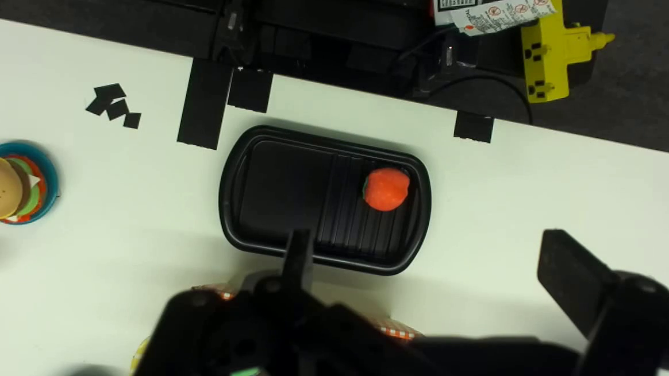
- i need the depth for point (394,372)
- 0.076 m
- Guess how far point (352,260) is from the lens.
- 0.522 m
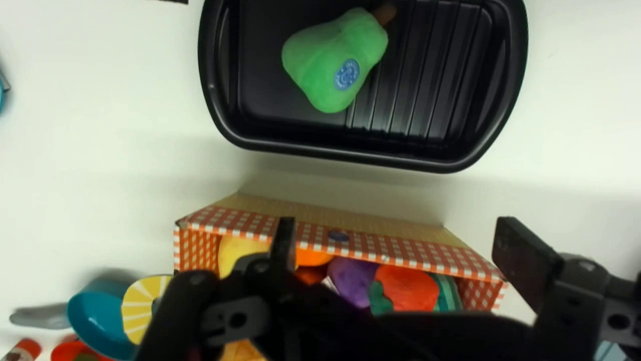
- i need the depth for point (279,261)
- 0.122 m
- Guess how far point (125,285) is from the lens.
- 0.446 m
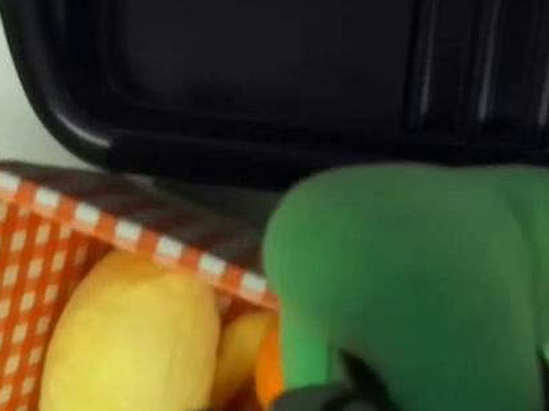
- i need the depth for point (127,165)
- 0.297 m
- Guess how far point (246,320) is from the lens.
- 0.298 m
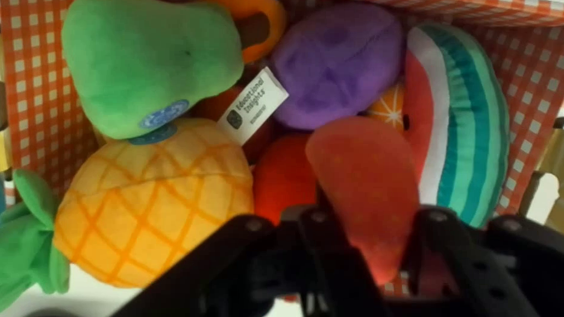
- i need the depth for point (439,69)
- 0.210 m
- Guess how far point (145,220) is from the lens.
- 0.198 m
